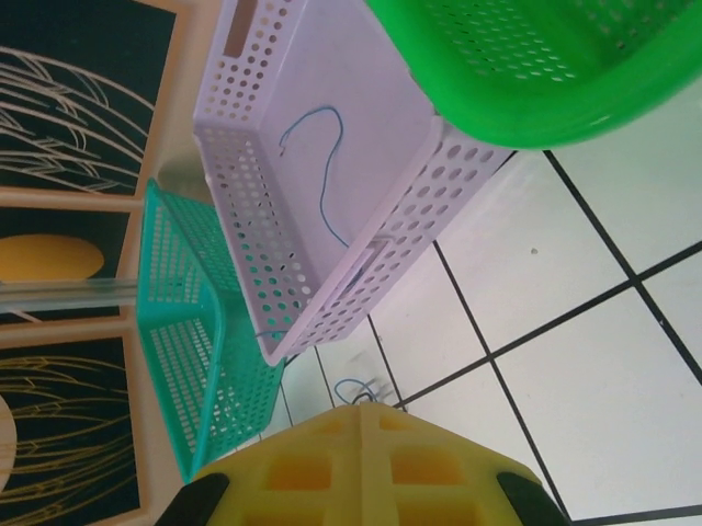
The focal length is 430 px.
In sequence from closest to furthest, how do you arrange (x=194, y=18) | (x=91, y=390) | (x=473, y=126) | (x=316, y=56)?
(x=473, y=126), (x=316, y=56), (x=194, y=18), (x=91, y=390)

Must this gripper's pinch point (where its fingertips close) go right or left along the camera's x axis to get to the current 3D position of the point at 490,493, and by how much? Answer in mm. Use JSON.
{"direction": "right", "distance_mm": 17}

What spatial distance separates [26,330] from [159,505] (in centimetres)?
38.5

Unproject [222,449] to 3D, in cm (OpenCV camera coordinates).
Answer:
(-14.8, 21.0, 49.5)

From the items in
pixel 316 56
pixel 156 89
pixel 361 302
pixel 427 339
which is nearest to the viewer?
pixel 427 339

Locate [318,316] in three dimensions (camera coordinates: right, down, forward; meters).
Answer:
(-0.024, 0.036, 0.322)

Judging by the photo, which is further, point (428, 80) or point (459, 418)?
point (459, 418)

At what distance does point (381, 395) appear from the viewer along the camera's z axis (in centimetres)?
37.0

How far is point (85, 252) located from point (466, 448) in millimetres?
836

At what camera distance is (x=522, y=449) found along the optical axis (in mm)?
263

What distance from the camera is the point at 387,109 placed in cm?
35.0

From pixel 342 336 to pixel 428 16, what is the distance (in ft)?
0.88

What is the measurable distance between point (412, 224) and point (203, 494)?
237mm

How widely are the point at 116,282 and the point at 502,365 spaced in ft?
2.65

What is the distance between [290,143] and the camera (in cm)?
48.2

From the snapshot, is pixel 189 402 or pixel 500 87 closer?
pixel 500 87

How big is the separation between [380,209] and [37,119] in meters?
0.49

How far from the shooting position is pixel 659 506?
0.20 metres

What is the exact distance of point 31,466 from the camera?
0.67m

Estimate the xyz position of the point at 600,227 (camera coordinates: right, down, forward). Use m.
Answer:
(0.130, -0.021, 0.223)

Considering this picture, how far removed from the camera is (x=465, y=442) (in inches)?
2.83

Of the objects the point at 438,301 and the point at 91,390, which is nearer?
the point at 438,301

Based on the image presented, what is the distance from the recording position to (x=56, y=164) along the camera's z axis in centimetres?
57.3

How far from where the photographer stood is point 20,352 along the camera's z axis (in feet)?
2.42

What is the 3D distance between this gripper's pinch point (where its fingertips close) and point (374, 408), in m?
0.01

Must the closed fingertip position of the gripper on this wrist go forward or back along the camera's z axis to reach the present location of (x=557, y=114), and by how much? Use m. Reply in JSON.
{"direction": "forward", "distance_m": 0.050}

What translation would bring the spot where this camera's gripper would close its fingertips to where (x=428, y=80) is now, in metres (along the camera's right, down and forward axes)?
(0.031, -0.115, 0.093)
